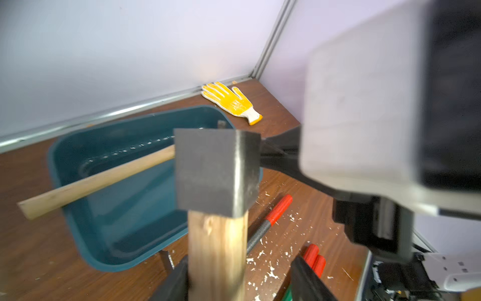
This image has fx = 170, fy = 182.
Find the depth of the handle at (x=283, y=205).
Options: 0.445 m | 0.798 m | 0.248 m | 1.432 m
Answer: 0.445 m
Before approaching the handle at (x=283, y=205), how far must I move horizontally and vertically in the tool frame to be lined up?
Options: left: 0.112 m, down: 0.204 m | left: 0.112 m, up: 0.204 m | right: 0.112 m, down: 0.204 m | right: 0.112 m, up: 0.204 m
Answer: right: 0.112 m, down: 0.204 m
